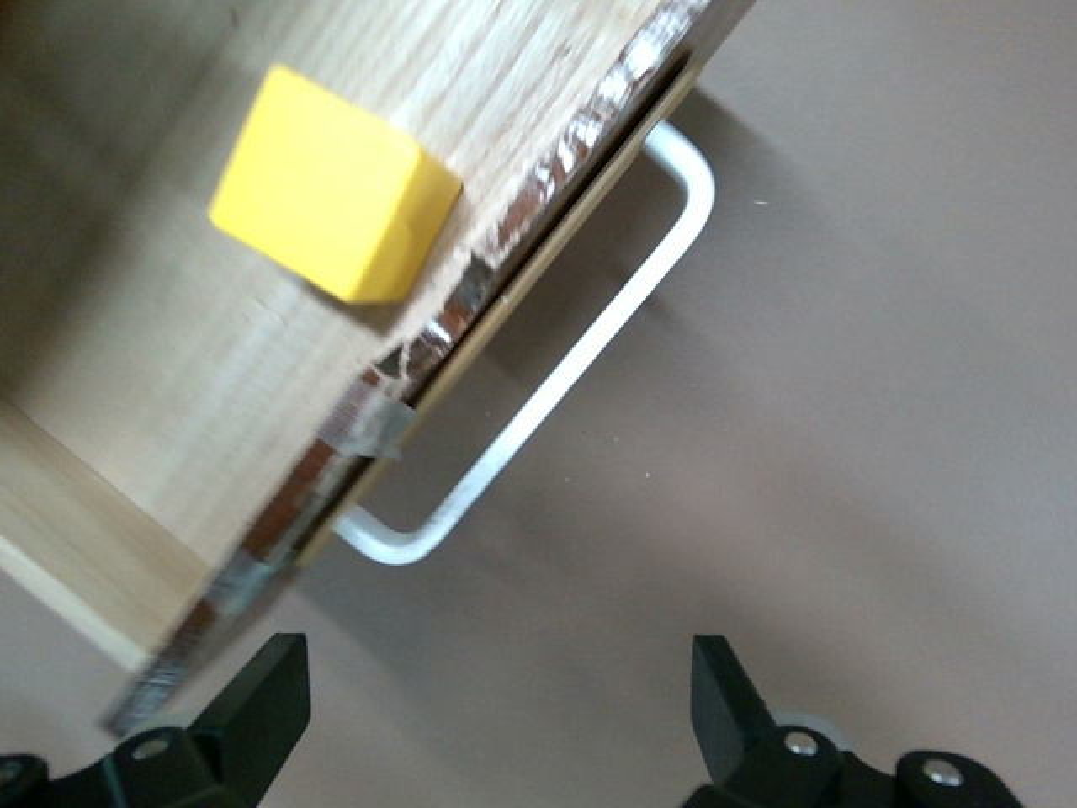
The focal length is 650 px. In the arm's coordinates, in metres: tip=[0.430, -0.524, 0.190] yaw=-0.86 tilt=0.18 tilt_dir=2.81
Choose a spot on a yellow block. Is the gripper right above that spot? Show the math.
Yellow block: pixel (330, 192)
Going straight down, the gripper lands at: (580, 460)
Error right in the picture ≈ -0.053 m
Error up in the picture ≈ 0.119 m
Picture right, in the arm's axes = (cos(yaw), sin(yaw)) = (cos(-0.86), sin(-0.86)) = (0.652, -0.758)
Picture up, in the arm's axes = (-sin(yaw), cos(yaw)) = (0.758, 0.652)
Move = error right × picture right + error up × picture up = -0.053 × (0.652, -0.758) + 0.119 × (0.758, 0.652) = (0.056, 0.118) m
Goal = tip + move = (0.430, -0.524) + (0.056, 0.118) = (0.486, -0.406) m
Length of the move = √(0.056² + 0.118²) = 0.131 m
Lined up (within 0.02 m)? 0.131 ≥ 0.02, so no
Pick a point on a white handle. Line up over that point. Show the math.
White handle: pixel (667, 147)
Going straight down, the gripper lands at: (580, 460)
Error right in the picture ≈ 0.041 m
Error up in the picture ≈ 0.131 m
Picture right, in the arm's axes = (cos(yaw), sin(yaw)) = (cos(-0.86), sin(-0.86)) = (0.652, -0.758)
Picture up, in the arm's axes = (-sin(yaw), cos(yaw)) = (0.758, 0.652)
Move = error right × picture right + error up × picture up = 0.041 × (0.652, -0.758) + 0.131 × (0.758, 0.652) = (0.126, 0.054) m
Goal = tip + move = (0.430, -0.524) + (0.126, 0.054) = (0.556, -0.470) m
Length of the move = √(0.126² + 0.054²) = 0.137 m
Already lined up (within 0.02 m)? 0.137 ≥ 0.02, so no
